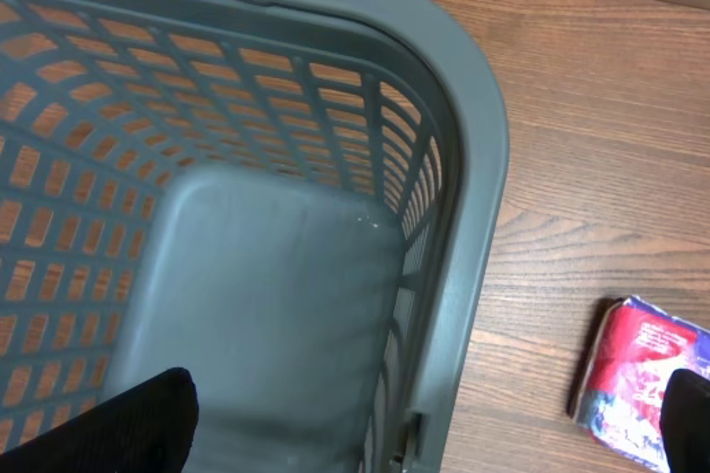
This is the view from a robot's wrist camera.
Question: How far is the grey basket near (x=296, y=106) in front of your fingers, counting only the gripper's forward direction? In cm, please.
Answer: 19.3 cm

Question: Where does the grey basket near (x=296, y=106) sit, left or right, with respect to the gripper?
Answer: left

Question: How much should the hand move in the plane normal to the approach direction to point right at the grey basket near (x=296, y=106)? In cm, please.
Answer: 7.2 cm to the left / 2.6 cm up

